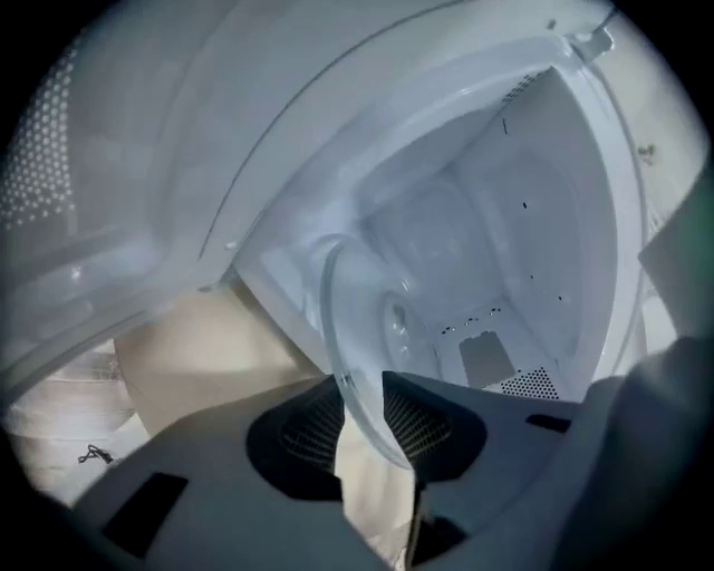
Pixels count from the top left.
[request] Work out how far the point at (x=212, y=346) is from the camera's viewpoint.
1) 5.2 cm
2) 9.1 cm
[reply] 2
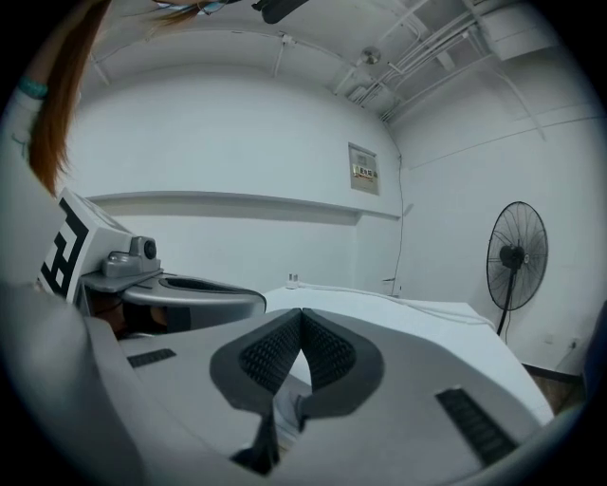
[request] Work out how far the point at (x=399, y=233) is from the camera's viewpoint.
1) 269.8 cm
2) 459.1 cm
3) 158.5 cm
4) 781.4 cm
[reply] 3
